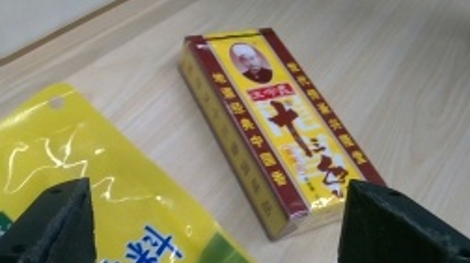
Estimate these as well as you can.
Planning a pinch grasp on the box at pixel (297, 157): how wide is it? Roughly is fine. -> about 6cm
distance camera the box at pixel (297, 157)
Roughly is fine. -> about 19cm
